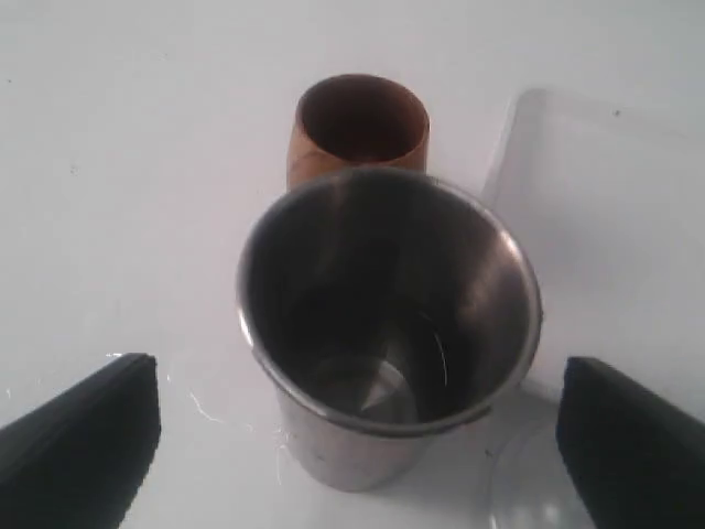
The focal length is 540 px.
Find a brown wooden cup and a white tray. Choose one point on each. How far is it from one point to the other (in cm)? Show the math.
Brown wooden cup: at (356, 118), depth ≈ 29.8 cm
White tray: at (596, 184), depth ≈ 37.9 cm
Difference across the image ≈ 17.0 cm
Depth difference = 37.9 - 29.8 = 8.1 cm
Total distance = sqrt(difference across the image^2 + depth difference^2) = sqrt(17.0^2 + 8.1^2) = 18.8 cm
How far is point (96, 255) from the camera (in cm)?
31.0
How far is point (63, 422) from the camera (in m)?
0.085
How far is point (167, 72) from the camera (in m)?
0.419
